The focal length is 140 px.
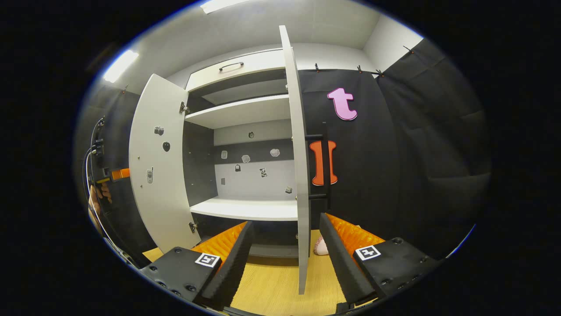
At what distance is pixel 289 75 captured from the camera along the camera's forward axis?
0.181 metres

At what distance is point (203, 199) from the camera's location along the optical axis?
2.211 ft

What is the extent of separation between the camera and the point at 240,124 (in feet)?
2.662

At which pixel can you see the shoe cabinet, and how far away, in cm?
(245, 109), 56.8 cm

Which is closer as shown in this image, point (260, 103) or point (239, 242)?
point (239, 242)

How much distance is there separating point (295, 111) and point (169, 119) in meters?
0.550

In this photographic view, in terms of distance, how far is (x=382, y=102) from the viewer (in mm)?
848

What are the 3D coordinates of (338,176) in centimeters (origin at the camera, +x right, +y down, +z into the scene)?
(38.8, 11.8, 90.1)

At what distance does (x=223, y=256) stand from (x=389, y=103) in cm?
137.3

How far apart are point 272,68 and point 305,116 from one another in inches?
20.97

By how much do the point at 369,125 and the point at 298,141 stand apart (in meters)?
0.985

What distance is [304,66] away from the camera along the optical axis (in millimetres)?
1028

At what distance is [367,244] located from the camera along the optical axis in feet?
0.227

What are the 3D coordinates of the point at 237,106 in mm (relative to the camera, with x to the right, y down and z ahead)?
(-180, -255, 519)

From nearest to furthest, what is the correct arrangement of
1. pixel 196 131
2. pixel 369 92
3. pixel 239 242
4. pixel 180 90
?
pixel 239 242 → pixel 180 90 → pixel 196 131 → pixel 369 92

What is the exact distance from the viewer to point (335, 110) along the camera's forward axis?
3.044 feet

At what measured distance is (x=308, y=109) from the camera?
96.0cm

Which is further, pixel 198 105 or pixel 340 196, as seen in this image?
pixel 340 196
